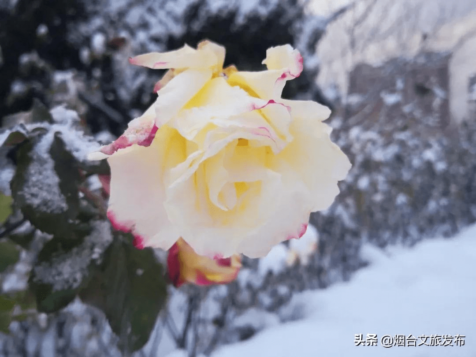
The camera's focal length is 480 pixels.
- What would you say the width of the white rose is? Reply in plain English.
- I'd put it at 8.1 centimetres.
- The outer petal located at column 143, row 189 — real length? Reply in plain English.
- 4.2 centimetres, roughly.
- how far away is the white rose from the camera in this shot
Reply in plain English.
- That's 17.6 centimetres.
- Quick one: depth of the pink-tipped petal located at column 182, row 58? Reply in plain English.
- Somewhere near 17.8 centimetres.
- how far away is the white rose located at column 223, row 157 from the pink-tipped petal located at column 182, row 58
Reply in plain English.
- Around 4.0 centimetres, point to point.
